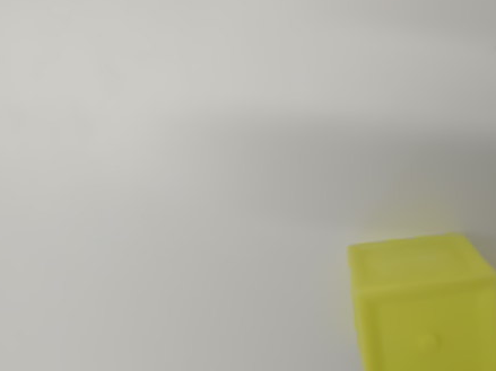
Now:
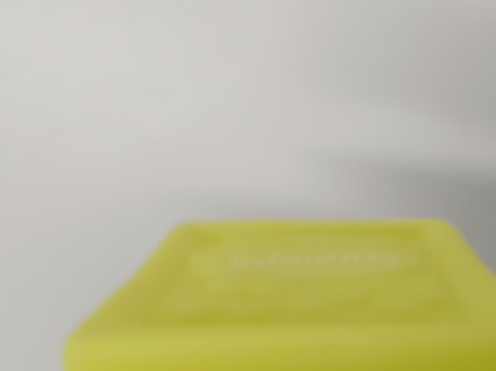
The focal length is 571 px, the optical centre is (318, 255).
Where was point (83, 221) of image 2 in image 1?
[222, 309]
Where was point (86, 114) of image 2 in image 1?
[220, 228]
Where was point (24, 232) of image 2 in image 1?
[177, 323]
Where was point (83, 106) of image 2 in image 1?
[217, 223]
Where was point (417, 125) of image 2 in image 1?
[486, 205]
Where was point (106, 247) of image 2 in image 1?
[242, 327]
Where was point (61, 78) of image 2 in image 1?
[199, 204]
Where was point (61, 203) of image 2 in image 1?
[204, 298]
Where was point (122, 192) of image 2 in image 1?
[252, 283]
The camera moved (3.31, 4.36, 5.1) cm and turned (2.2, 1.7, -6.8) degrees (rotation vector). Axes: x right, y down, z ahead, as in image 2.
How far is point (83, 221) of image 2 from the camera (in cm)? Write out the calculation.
Match in image 1: (222, 309)
Lens distortion: small
Without the rotation = (222, 309) rotated by (-2.2, -1.7, 6.8) degrees = (197, 319)
Shift in x = 197 - 83 = 114 px
Pixels from centre = 197 - 318 = -121 px
Depth = (focal length · move right - pixels from centre · move ahead) / shift = (571 · 3.31 - (-121) · 5.1) / 114 = (1890.01 - (-617.1)) / 114 = 2507.11 / 114 = 22.0 cm
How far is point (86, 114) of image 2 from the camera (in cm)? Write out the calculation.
Match in image 1: (220, 228)
Lens distortion: small
Without the rotation = (220, 228) rotated by (-2.2, -1.7, 6.8) degrees = (205, 237)
Shift in y = 237 - 114 = 123 px
Pixels from centre = 237 - 255 = -18 px
Depth = (focal length · move down - pixels from centre · move ahead) / shift = (571 · 4.36 - (-18) · 5.1) / 123 = (2489.56 - (-91.8)) / 123 = 2581.36 / 123 = 21.0 cm
